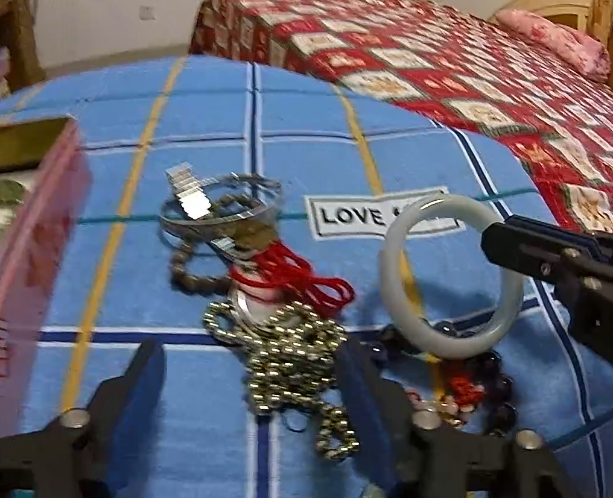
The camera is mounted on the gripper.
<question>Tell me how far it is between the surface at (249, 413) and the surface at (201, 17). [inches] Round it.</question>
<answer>Around 56 in, point to point.</answer>
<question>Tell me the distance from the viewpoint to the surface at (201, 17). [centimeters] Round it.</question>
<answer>The depth is 115 cm.</answer>
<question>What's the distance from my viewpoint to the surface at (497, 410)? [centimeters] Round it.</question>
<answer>Around 13 cm.</answer>
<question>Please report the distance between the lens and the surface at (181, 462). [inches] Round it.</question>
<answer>About 4 in from the camera.</answer>
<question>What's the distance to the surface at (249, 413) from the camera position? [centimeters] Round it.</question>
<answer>About 13 cm from the camera.</answer>
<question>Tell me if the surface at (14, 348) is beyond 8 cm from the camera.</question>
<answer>Yes</answer>
